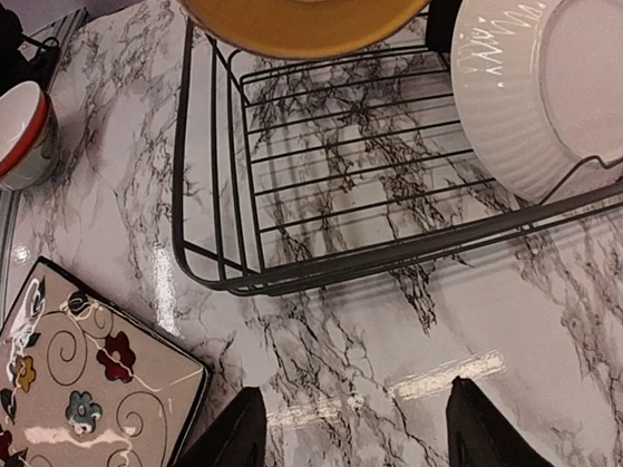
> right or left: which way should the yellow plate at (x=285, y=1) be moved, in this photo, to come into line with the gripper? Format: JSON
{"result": "right"}
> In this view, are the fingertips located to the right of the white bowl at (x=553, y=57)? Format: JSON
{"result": false}
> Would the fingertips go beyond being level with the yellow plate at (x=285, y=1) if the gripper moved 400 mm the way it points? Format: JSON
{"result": true}
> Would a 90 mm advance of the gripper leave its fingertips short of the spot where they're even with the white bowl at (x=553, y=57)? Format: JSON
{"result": true}
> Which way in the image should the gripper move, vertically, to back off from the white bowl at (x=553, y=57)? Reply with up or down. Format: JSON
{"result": "down"}
